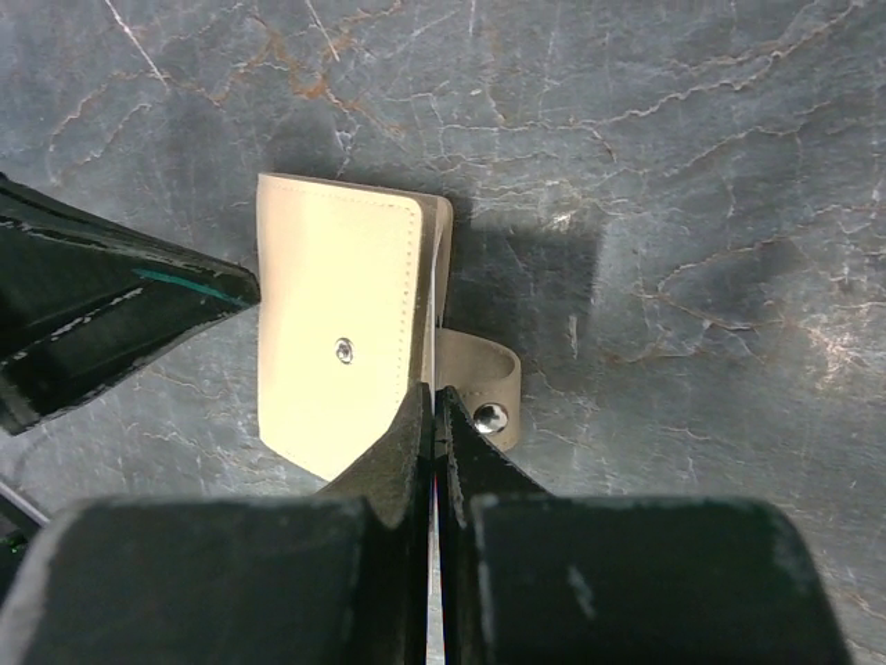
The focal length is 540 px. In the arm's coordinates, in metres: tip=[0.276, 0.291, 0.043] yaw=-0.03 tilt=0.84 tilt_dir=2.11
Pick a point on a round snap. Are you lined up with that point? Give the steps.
Round snap: pixel (490, 419)
Going straight down, the gripper lands at: (459, 384)
Gap right in the image: about 0.011 m
Gap up in the image: about -0.010 m
Image right, in the arm's axes = (cos(yaw), sin(yaw)) = (cos(-0.03), sin(-0.03)) = (1.000, -0.030)
Image up, in the arm's axes = (-sin(yaw), cos(yaw)) = (0.030, 1.000)
Move = gap right * image right + gap up * image up = 0.011 * (1.000, -0.030) + (-0.010) * (0.030, 1.000) = (0.011, -0.010) m
New position = tip + move = (0.276, 0.291) + (0.011, -0.010) = (0.287, 0.281) m
Length of the move = sqrt(0.011^2 + (-0.010)^2) = 0.015 m
Lined up (within 0.02 m)? 0.015 < 0.02, so yes
